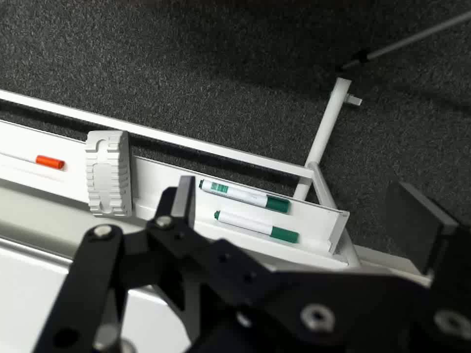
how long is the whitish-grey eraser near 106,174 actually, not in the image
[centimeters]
12.8 centimetres
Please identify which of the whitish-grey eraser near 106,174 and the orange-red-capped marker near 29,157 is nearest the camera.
the whitish-grey eraser
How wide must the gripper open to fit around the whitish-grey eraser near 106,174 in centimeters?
6.6 centimetres
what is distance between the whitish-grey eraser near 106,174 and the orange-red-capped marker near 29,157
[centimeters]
18.0 centimetres
